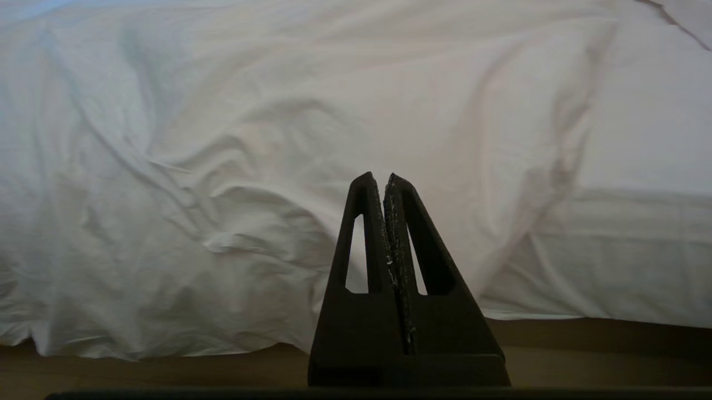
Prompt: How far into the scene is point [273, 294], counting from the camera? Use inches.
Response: Estimated at 16.9 inches.

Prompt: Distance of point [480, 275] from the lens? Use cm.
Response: 35.7 centimeters or so.

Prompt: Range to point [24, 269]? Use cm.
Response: It's about 45.1 centimeters away.

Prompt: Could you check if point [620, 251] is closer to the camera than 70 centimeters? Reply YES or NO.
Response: YES

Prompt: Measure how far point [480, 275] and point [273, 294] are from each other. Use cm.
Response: Roughly 23.7 centimeters in a straight line.

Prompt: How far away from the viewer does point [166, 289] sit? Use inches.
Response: The depth is 17.3 inches.

